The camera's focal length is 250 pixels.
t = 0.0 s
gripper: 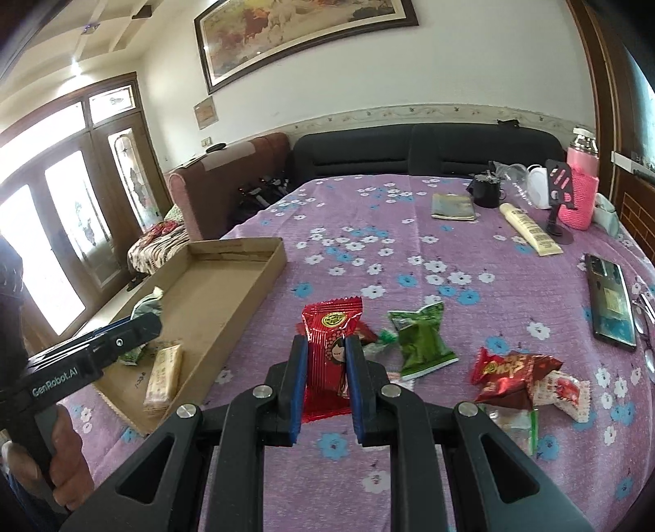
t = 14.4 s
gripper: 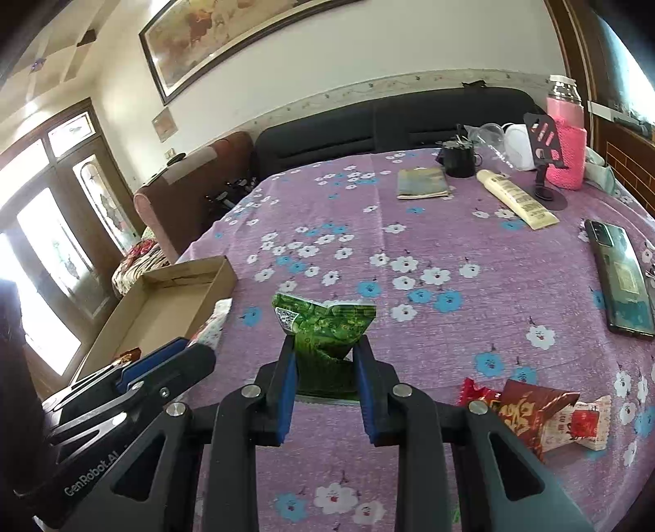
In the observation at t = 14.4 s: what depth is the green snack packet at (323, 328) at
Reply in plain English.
The green snack packet at (323, 328) sits about 113 mm away.
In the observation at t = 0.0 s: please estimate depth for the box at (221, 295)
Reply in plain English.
It's about 327 mm away.
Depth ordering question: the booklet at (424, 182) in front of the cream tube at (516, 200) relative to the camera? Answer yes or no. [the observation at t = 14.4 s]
No
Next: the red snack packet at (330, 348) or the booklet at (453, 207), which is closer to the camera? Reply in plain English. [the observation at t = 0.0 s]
The red snack packet is the nearer one.
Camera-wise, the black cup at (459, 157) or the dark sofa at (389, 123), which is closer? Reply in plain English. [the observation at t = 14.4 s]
It's the black cup.
